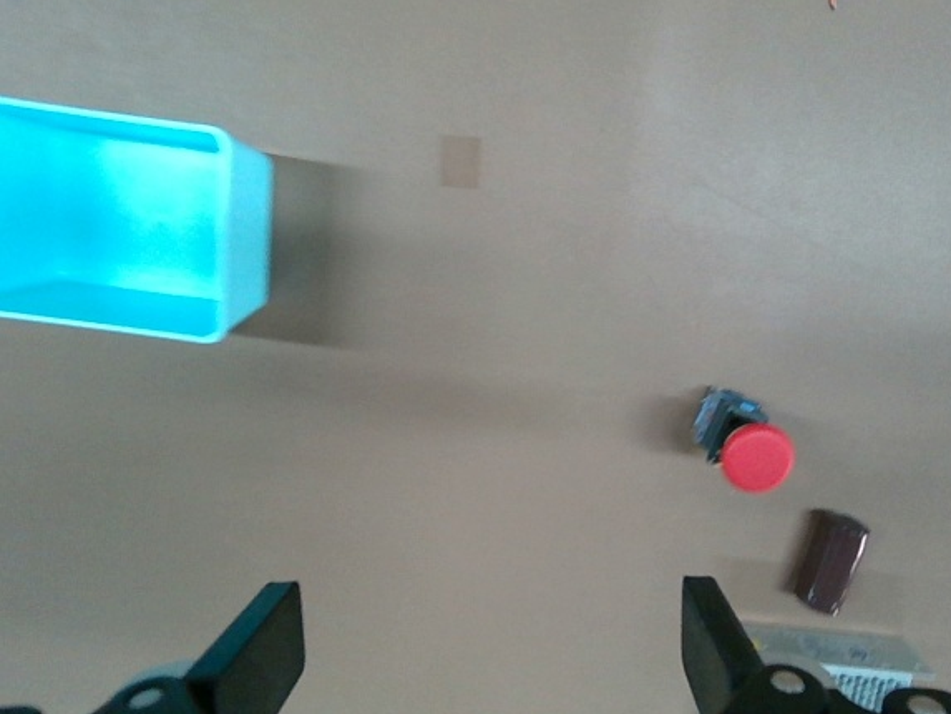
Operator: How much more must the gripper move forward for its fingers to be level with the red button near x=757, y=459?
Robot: Estimated 17.6 cm.
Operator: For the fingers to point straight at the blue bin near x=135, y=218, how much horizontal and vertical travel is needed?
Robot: Translate 23.5 cm left and 12.3 cm up.
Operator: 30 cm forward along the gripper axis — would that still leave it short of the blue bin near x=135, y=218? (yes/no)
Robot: No
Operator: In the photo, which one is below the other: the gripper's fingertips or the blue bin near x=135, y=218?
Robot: In the photo, the gripper's fingertips are below the blue bin near x=135, y=218.
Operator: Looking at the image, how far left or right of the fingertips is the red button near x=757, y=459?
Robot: Looks like 12.7 cm right.
